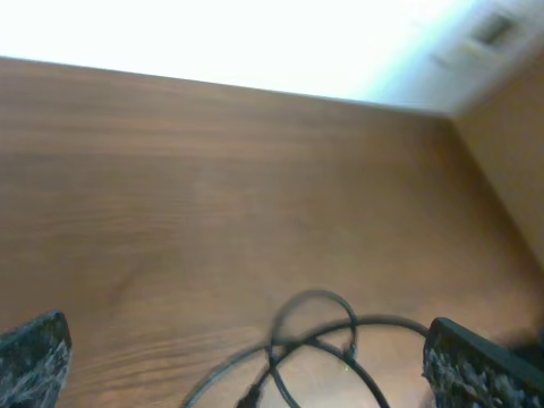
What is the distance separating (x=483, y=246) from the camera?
0.73 metres

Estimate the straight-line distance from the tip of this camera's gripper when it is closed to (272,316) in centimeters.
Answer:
36.3

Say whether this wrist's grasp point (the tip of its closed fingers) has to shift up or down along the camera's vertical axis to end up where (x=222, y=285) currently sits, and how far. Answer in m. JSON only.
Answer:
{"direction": "down", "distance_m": 0.062}

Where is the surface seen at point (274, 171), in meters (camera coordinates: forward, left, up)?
(0.565, -0.004, 0.049)

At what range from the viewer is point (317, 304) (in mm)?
483

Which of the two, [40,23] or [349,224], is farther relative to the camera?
[349,224]

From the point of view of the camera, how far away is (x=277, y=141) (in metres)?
0.60

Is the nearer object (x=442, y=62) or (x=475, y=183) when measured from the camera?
(x=442, y=62)

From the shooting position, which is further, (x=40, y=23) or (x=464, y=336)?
(x=40, y=23)

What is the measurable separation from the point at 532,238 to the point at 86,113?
2.917 ft

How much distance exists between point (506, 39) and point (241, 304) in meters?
0.73

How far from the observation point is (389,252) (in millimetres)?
594

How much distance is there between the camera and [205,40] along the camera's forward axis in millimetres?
524

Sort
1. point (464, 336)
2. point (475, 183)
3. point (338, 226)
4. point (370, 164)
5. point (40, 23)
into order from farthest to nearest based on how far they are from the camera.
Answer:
1. point (475, 183)
2. point (370, 164)
3. point (338, 226)
4. point (40, 23)
5. point (464, 336)

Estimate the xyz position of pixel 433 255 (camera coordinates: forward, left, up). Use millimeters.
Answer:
(643, -276, -89)

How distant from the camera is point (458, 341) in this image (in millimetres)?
85

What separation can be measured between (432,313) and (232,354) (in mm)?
336

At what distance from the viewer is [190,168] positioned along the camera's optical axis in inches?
19.52

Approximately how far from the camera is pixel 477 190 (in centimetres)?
82.5

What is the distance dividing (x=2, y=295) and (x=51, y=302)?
42 mm

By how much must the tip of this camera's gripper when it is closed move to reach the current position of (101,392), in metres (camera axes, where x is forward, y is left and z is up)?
(0.231, 0.150, -0.138)

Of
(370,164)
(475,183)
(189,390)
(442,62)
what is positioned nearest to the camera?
(189,390)

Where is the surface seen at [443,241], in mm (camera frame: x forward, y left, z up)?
(675, -308, -68)

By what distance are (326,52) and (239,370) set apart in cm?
50.5

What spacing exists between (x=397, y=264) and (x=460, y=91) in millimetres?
510

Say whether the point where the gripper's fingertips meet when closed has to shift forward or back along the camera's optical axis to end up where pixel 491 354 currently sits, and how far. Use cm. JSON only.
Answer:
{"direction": "back", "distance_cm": 1.9}

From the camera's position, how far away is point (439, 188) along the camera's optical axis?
0.76 m
